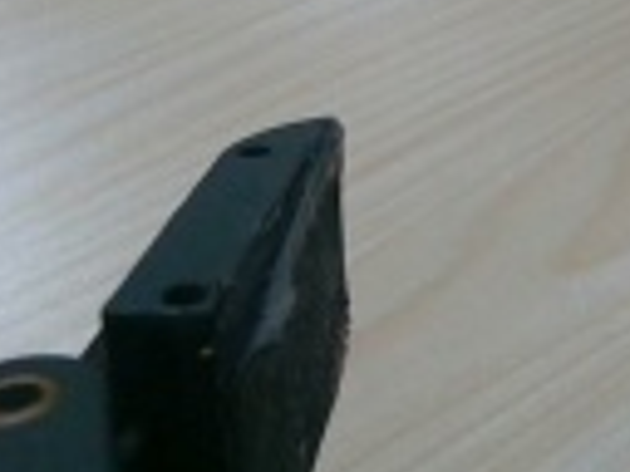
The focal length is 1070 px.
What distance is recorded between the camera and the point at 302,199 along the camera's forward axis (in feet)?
0.295

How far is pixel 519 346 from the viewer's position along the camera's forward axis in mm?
187

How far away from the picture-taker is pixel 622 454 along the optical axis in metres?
0.167

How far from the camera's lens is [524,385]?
0.181 meters

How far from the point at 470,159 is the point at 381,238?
0.030 metres

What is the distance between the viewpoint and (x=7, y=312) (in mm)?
217

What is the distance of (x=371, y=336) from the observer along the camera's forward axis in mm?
195

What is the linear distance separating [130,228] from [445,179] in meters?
0.065

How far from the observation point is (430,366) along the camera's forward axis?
0.617 feet

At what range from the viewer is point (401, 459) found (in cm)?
17.4

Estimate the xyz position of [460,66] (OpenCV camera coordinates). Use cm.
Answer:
(3.6, -4.1, 25.8)

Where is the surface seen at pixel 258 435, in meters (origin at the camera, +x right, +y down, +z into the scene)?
(-0.003, 0.014, 0.078)

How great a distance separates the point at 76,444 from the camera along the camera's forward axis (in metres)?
0.068

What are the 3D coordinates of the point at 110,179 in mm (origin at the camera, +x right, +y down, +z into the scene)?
(-42, -13, 243)

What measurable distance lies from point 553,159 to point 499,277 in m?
0.038
